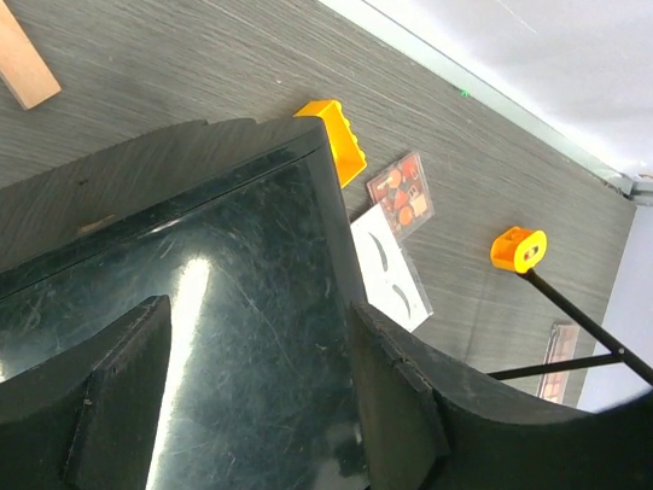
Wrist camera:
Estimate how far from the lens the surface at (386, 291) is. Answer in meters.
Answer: 0.527
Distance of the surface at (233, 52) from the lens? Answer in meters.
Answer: 0.384
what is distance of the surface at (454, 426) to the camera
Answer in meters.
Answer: 0.068
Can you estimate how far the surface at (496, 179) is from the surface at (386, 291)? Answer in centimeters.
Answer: 20.1
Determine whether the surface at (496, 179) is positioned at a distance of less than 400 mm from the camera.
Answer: No.
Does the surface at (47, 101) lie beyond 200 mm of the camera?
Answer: Yes.
